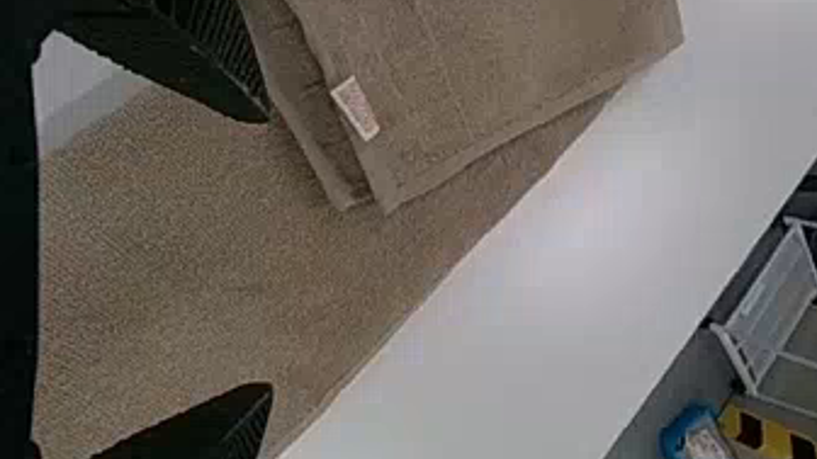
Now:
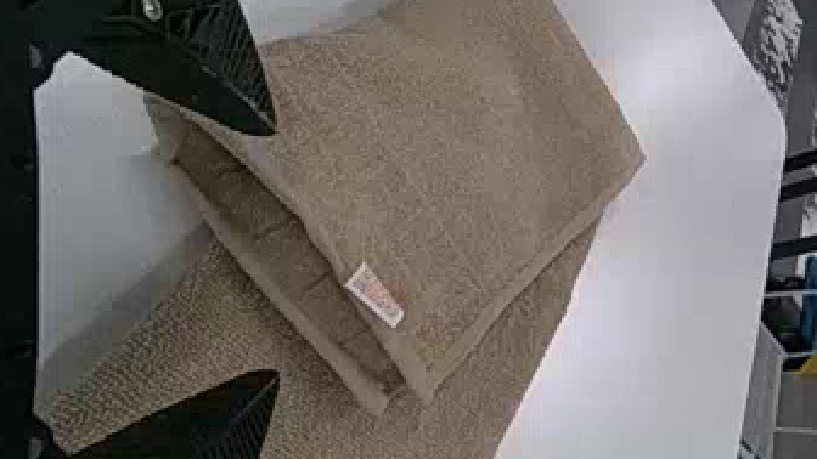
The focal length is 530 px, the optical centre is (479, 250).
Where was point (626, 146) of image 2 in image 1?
[664, 23]
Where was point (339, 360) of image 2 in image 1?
[318, 157]
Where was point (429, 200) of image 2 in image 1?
[435, 34]
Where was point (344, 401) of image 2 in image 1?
[319, 195]
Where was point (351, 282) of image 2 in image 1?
[336, 91]
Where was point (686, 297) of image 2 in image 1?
[685, 194]
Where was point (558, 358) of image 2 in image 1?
[529, 212]
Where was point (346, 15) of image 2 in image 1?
out of view
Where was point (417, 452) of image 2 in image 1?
[374, 251]
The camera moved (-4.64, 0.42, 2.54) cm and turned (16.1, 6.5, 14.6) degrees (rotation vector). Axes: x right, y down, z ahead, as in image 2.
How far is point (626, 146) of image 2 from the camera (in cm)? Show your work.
In image 1: (664, 23)
Lens distortion: small
Corrected for the turn = (664, 23) rotated by (-16.1, -6.5, -14.6) degrees = (549, 159)
Shift in x = 549 - 626 = -77 px
Pixels from centre = 549 - 479 = 70 px
Depth = (focal length × move right - pixels from centre × move ahead) / shift = (530 × (-4.64) - 70 × 2.54) / (-77) = (-2459.2 - 177.8) / (-77) = -2637 / (-77) = 34.2 cm
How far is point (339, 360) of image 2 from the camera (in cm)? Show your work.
In image 1: (318, 157)
Lens distortion: small
Corrected for the turn = (318, 157) rotated by (-16.1, -6.5, -14.6) degrees = (250, 358)
Shift in x = 250 - 339 = -89 px
Pixels from centre = 250 - 479 = -229 px
Depth = (focal length × move right - pixels from centre × move ahead) / shift = (530 × (-4.64) - (-229) × 2.54) / (-89) = (-2459.2 - (-581.66)) / (-89) = -1877.54 / (-89) = 21.1 cm
